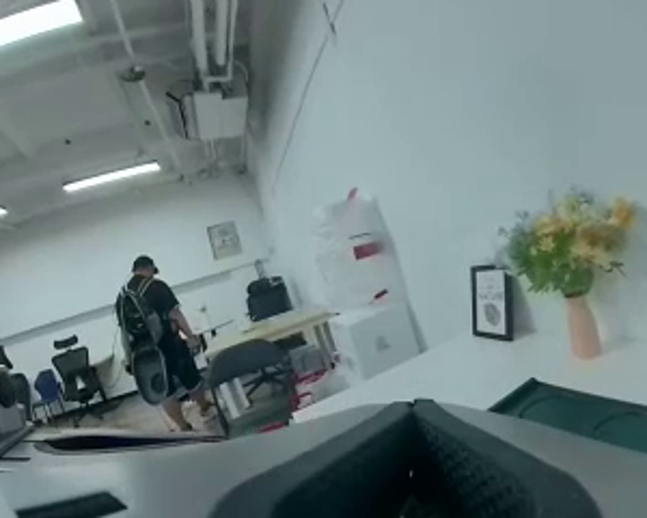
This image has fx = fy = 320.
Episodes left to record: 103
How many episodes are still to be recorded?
103 episodes
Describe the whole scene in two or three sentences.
The tilted view shows a white-walled room with exposed pipes and ceiling lights, where a person in a black cap and dark clothes stands near a table with something on their back. Several chairs are around the room, and white boxes or packages are piled against the wall. On the right, a white surface holds a vase of yellow flowers, a small black frame and a dark green tray-like object.
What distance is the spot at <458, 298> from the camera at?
100.9 centimeters.
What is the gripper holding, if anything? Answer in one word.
Nothing
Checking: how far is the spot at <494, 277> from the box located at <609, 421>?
58.0 centimeters.
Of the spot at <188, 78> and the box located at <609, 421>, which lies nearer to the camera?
The box located at <609, 421>.
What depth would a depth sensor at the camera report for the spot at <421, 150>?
98.0 centimeters.
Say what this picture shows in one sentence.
It shows a workspace seen at a tilt, with a person standing by a table in the background and a flower vase and framed picture on a white surface in the foreground.
